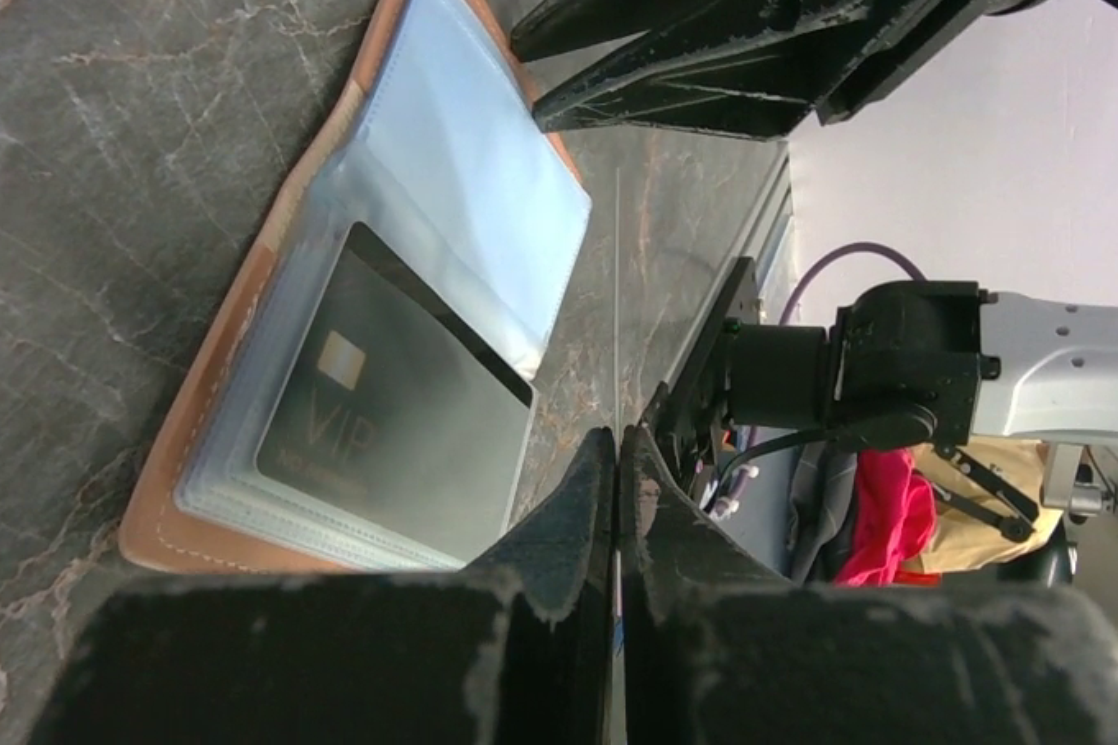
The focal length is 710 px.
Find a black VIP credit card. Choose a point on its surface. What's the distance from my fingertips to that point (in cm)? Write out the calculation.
Where the fingertips would meet: at (617, 442), depth ≈ 14.9 cm
Black VIP credit card: at (399, 393), depth ≈ 15.5 cm
Forward = object depth − fingertip depth = 15.5 − 14.9 = 0.6 cm
Right of the fingertips ≈ -4.8 cm
Down from the fingertips ≈ -1.0 cm
Distance = √(forward² + right² + down²) = √(0.6² + (-4.8)² + (-1.0)²) = 4.9 cm
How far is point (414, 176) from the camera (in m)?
0.161
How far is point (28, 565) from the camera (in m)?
0.103
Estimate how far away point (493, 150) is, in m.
0.192
